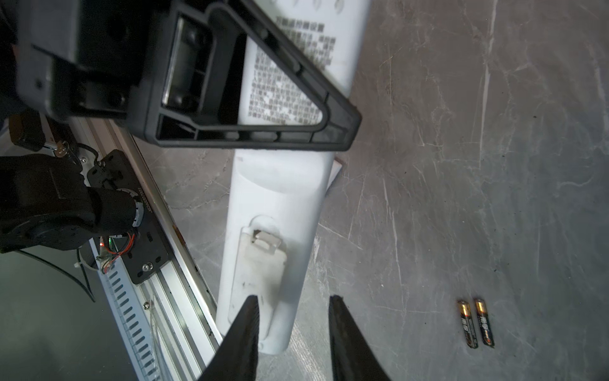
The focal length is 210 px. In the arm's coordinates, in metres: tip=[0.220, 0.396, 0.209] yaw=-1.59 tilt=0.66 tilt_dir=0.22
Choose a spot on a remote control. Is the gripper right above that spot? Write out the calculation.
Remote control: at (289, 204)
Going straight down, the gripper lands at: (302, 292)
Error right in the image ≈ -0.003 m
Error up in the image ≈ 0.042 m
Image right, in the arm's axes = (cos(yaw), sin(yaw)) = (cos(-1.59), sin(-1.59)) = (-0.019, -1.000)
Image up, in the arm's axes = (-sin(yaw), cos(yaw)) = (1.000, -0.019)
Move = error right × image right + error up × image up = -0.003 × (-0.019, -1.000) + 0.042 × (1.000, -0.019) = (0.042, 0.002) m
Target = tip + move = (0.220, 0.396) + (0.042, 0.002) = (0.262, 0.398) m
Length of the move = √(0.042² + 0.002²) = 0.042 m
Lined up (within 0.02 m)? 0.042 ≥ 0.02, so no
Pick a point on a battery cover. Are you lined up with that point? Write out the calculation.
Battery cover: at (257, 274)
Going straight down, the gripper lands at: (302, 292)
Error right in the image ≈ -0.021 m
Error up in the image ≈ 0.011 m
Image right, in the arm's axes = (cos(yaw), sin(yaw)) = (cos(-1.59), sin(-1.59)) = (-0.019, -1.000)
Image up, in the arm's axes = (-sin(yaw), cos(yaw)) = (1.000, -0.019)
Move = error right × image right + error up × image up = -0.021 × (-0.019, -1.000) + 0.011 × (1.000, -0.019) = (0.011, 0.021) m
Target = tip + move = (0.220, 0.396) + (0.011, 0.021) = (0.231, 0.417) m
Length of the move = √(0.011² + 0.021²) = 0.024 m
Lined up (within 0.02 m)? 0.024 ≥ 0.02, so no
